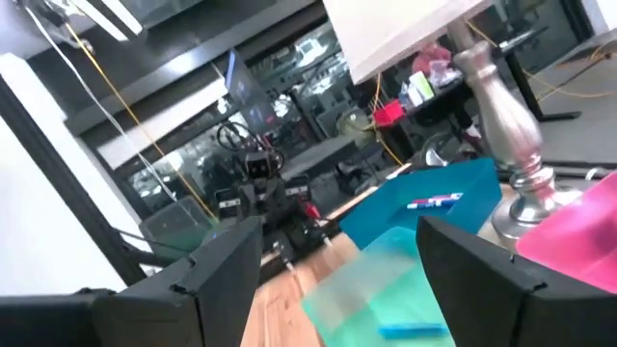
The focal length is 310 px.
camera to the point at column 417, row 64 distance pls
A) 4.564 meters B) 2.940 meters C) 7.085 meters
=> B
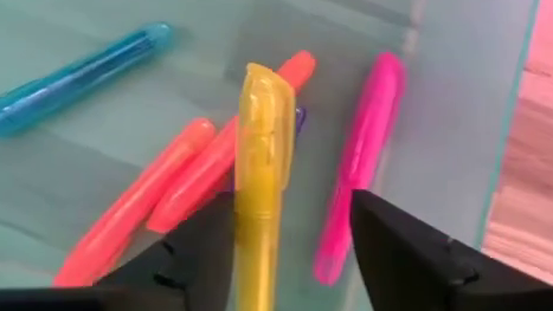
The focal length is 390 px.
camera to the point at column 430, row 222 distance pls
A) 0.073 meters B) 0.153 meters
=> B
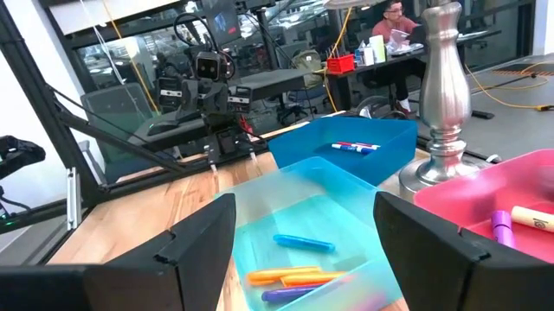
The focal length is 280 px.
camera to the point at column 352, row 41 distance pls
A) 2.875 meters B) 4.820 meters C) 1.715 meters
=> A
